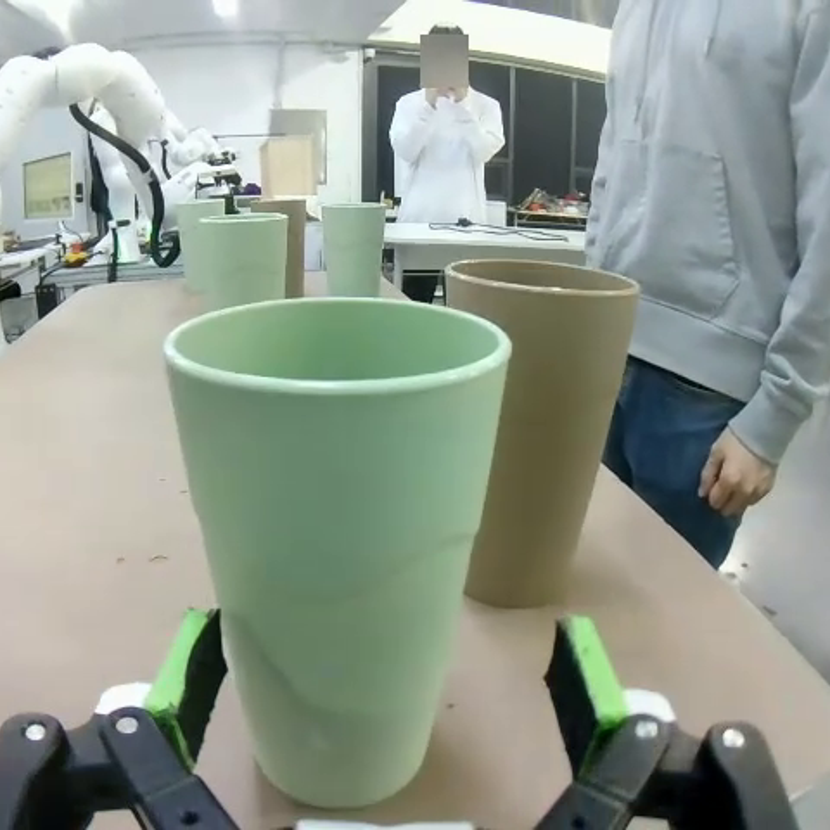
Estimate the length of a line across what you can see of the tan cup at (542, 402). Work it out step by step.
True span ~ 17.6 cm
Endpoints: (542, 261), (542, 606)
Apparent span = 606 - 261 = 345 px
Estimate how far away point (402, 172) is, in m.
2.527
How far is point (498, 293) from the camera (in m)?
0.234
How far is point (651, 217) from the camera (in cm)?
63.9
